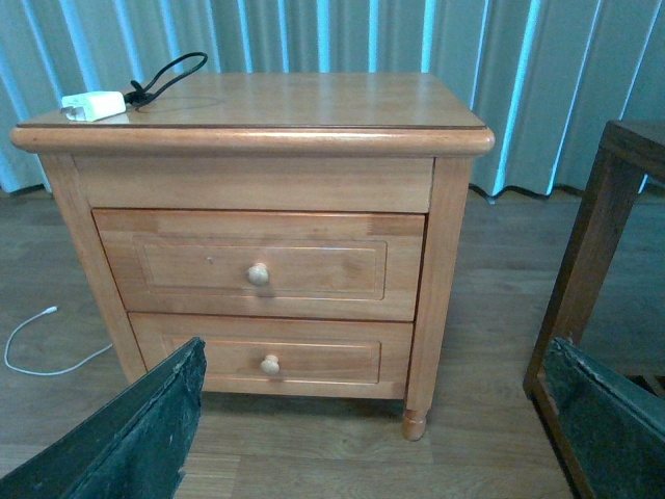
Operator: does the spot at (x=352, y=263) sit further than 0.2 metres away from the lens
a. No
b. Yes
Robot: b. Yes
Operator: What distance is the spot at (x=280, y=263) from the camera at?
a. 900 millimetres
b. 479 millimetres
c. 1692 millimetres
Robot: b. 479 millimetres
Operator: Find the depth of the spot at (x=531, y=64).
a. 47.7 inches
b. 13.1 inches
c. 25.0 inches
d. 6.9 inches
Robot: a. 47.7 inches
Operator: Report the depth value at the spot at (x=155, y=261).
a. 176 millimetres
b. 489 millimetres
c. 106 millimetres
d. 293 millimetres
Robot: b. 489 millimetres
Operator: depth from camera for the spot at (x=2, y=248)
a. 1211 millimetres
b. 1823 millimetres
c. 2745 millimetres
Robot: a. 1211 millimetres
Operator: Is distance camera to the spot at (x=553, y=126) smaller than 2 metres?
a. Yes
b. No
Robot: a. Yes
